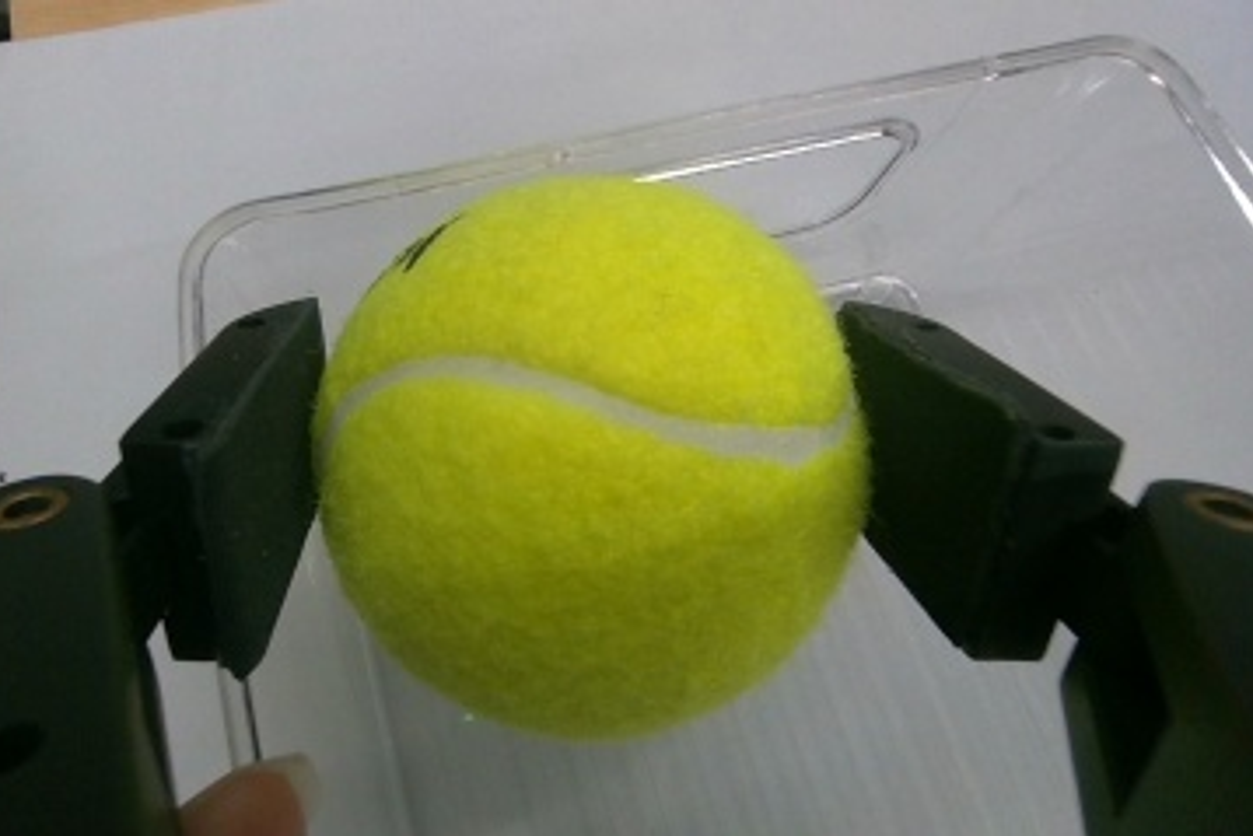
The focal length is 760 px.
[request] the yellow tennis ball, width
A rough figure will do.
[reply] 7 cm
